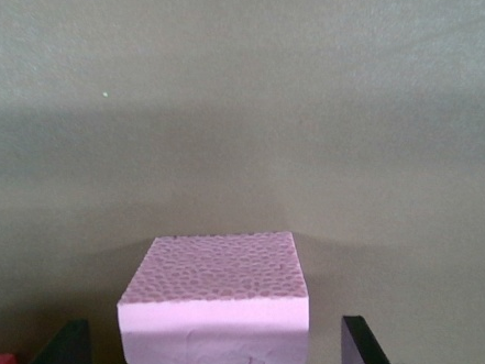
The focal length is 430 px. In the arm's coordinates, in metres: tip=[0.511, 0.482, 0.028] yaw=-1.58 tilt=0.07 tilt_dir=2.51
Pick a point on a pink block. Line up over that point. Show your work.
Pink block: at (216, 329)
Where the gripper would land: (216, 324)
Offset right in the image ≈ 0.005 m
Offset up in the image ≈ 0.020 m
Image right, in the arm's axes = (cos(yaw), sin(yaw)) = (cos(-1.58), sin(-1.58)) = (-0.009, -1.000)
Image up, in the arm's axes = (-sin(yaw), cos(yaw)) = (1.000, -0.009)
Move = offset right · image right + offset up · image up = 0.005 · (-0.009, -1.000) + 0.020 · (1.000, -0.009) = (0.020, -0.005) m
Goal = tip + move = (0.511, 0.482) + (0.020, -0.005) = (0.531, 0.477) m
Length of the move = √(0.020² + (-0.005)²) = 0.021 m
Lined up before the move (within 0.02 m)? 0.021 ≥ 0.02, so no
